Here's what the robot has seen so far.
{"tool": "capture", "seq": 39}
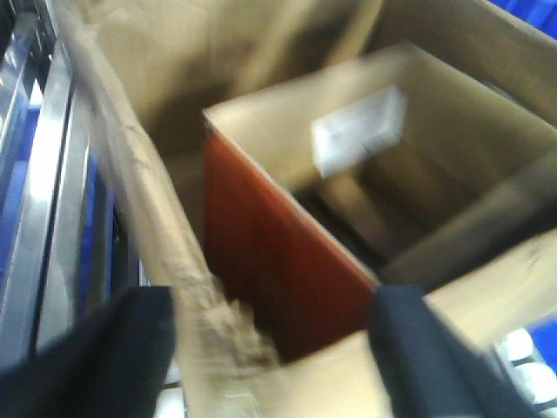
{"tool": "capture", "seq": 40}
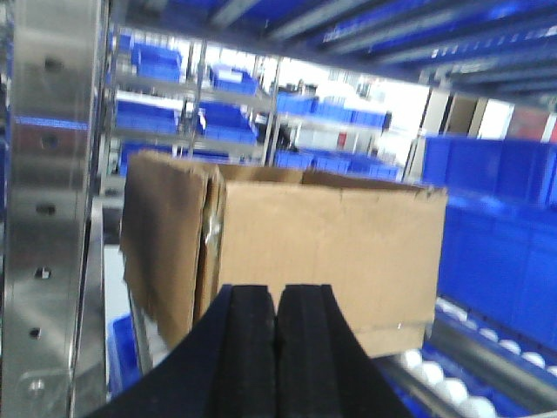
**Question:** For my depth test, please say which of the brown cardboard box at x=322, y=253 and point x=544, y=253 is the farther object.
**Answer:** point x=544, y=253

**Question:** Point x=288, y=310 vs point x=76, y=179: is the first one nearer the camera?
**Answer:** yep

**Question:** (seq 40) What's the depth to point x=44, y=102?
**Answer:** 29.0 cm

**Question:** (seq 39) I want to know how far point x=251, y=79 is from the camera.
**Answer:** 44.0 cm

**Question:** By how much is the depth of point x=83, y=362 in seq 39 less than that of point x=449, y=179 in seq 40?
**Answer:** 104.3 cm

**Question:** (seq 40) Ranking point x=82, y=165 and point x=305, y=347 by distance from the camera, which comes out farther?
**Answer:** point x=82, y=165

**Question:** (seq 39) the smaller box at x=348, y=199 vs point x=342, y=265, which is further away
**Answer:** the smaller box at x=348, y=199

